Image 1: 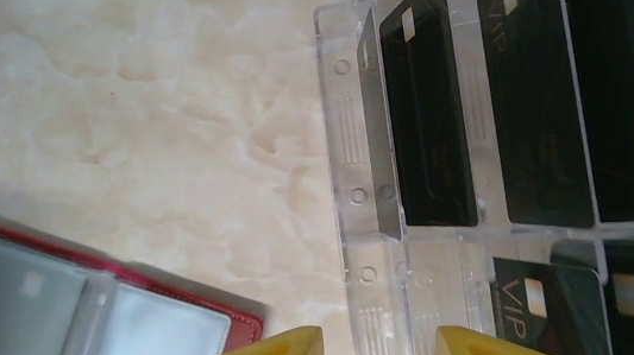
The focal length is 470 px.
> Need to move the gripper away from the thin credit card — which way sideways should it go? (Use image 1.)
Left.
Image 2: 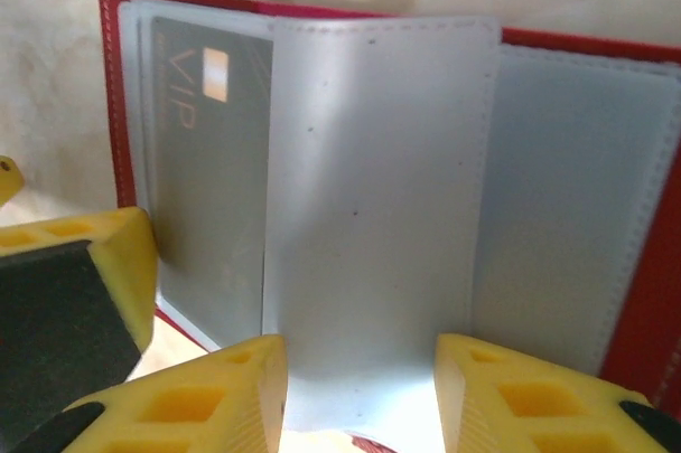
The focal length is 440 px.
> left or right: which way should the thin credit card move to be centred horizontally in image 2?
Right.
